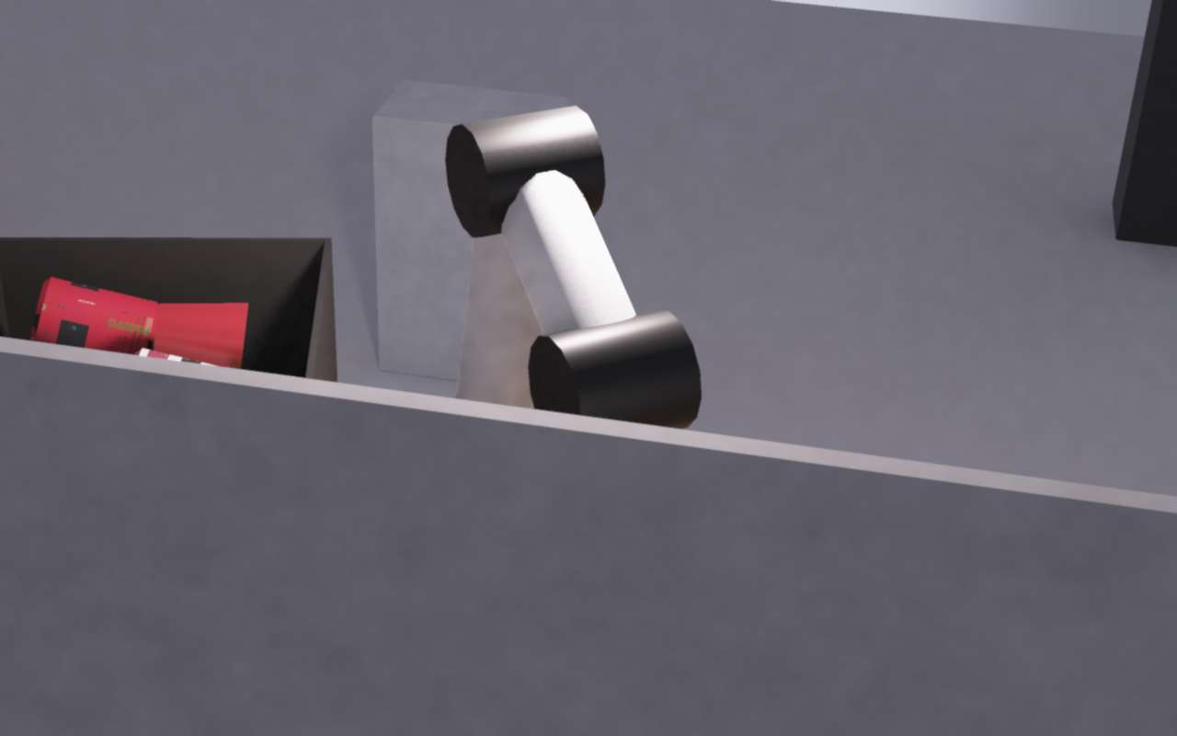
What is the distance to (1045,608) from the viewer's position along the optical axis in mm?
1258

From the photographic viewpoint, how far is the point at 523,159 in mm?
1656

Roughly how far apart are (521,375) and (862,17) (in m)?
4.652

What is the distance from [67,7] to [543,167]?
4803 millimetres

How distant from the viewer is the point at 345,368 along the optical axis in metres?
4.101

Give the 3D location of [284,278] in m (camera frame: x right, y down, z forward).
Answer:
(-0.366, -0.108, 2.207)

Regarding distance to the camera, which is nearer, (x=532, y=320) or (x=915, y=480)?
(x=915, y=480)

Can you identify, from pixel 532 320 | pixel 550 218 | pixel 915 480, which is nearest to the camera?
pixel 915 480

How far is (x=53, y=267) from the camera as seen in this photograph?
218.1 centimetres

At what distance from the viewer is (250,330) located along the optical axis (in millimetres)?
2241

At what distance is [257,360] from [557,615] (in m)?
1.012

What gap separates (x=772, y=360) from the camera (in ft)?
13.766

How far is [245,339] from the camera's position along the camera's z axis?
7.371 ft

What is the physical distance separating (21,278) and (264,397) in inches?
39.28

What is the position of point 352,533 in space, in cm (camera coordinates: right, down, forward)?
(-17.3, 12.1, 134.7)

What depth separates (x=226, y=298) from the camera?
2.216 m

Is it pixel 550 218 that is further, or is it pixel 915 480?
pixel 550 218
